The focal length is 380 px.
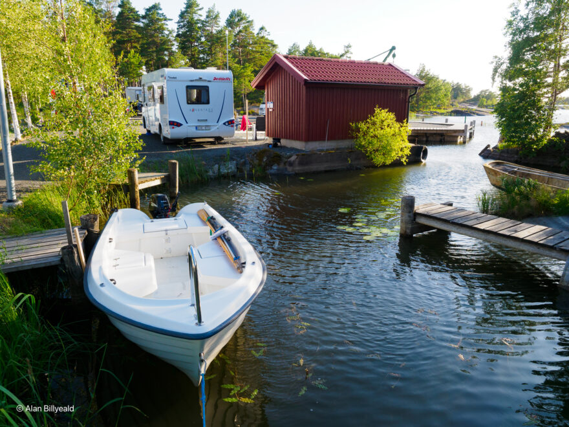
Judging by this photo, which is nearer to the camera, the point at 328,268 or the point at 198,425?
the point at 198,425

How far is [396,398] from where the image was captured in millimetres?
3777

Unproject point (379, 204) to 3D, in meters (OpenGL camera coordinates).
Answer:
(2.77, 0.27, -11.15)

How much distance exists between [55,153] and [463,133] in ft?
86.5

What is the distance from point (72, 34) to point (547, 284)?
1802cm

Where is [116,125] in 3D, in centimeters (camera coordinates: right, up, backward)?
(-333, 174, -761)

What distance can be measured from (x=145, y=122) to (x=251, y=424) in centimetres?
2037

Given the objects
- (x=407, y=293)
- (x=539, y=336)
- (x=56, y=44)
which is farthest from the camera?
(x=56, y=44)

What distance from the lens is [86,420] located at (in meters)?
3.23

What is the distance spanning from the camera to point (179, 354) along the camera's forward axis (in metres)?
3.50

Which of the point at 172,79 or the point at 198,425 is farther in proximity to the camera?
the point at 172,79

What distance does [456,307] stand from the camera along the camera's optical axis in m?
5.53

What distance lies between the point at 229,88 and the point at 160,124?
3.64 metres

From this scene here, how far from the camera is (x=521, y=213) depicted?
29.9 ft

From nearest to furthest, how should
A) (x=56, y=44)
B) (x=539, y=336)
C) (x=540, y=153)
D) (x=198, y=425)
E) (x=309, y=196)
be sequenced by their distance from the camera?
(x=198, y=425), (x=539, y=336), (x=309, y=196), (x=56, y=44), (x=540, y=153)

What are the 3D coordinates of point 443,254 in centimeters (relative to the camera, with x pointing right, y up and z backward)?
(315, -81, -759)

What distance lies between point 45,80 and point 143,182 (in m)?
3.08

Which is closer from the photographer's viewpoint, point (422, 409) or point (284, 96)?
point (422, 409)

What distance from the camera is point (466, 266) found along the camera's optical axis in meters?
7.01

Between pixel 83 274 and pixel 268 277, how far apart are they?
2.77 metres

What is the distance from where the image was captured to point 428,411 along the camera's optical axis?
3.62 meters

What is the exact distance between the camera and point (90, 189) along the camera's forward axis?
8180 millimetres

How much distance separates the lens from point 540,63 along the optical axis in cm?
1911
